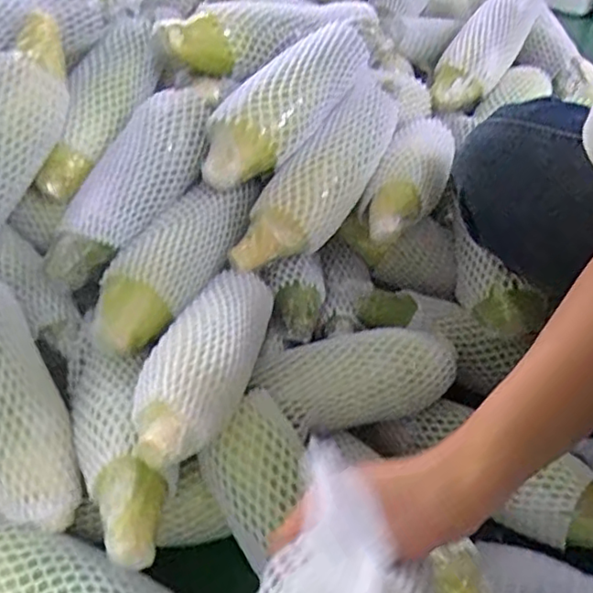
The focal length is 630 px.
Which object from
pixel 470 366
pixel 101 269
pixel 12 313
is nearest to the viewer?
pixel 12 313

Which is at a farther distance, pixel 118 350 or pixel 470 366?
pixel 470 366

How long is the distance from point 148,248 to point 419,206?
24.3cm

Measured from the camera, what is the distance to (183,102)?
0.569 metres

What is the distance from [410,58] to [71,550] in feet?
2.235

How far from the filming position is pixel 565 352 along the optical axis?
0.352 m

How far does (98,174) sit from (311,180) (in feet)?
0.600

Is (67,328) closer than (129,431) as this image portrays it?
No

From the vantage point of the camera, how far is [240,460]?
1.420ft

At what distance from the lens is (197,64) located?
617mm

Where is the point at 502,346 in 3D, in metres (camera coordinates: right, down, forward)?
(0.189, 0.046, 0.578)

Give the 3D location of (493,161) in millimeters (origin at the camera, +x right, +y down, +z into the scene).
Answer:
(164, -112, 522)

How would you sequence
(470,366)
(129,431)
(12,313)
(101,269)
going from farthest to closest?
(470,366) > (101,269) > (12,313) > (129,431)

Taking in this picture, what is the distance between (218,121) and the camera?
550mm

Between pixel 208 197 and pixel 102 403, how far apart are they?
21.1 cm

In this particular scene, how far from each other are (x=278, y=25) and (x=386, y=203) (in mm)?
220

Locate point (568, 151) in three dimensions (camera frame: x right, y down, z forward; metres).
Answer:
(0.223, -0.119, 0.516)

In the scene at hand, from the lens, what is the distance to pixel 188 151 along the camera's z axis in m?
0.562

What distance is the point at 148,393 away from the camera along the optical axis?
1.289 ft

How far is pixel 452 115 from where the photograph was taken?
0.771 metres

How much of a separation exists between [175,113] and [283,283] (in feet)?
0.588

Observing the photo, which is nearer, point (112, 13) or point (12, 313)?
point (12, 313)

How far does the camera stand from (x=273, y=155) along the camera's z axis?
553 mm
